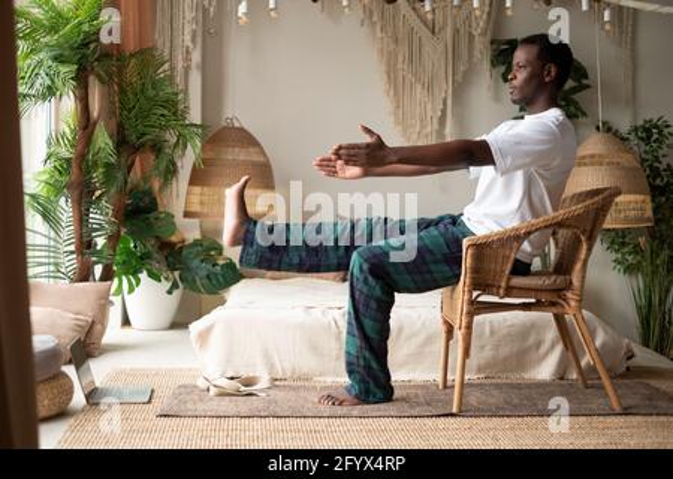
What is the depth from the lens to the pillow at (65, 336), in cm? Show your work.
Edges: (31, 323), (92, 323)
Real span parallel to the image plane ≈ 25.6 cm
Apparent span = 92 − 31 = 61 px
Focal length ≈ 850 px
Distance from the camera = focal length × real span ÷ apparent span = 850 × 25.6 ÷ 61 = 356.7 cm
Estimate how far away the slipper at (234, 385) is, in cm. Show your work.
Edges: (197, 385), (271, 385)
Real span parallel to the image plane ≈ 26.2 cm
Apparent span = 271 − 197 = 74 px
Distance from the camera = focal length × real span ÷ apparent span = 850 × 26.2 ÷ 74 = 300.9 cm
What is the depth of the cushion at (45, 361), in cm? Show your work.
Edges: (42, 334), (45, 379)
Real span parallel to the image plane ≈ 13.7 cm
Apparent span = √((45 − 42)² + (379 − 334)²) = 45 px
Distance from the camera = focal length × real span ÷ apparent span = 850 × 13.7 ÷ 45 = 258.8 cm
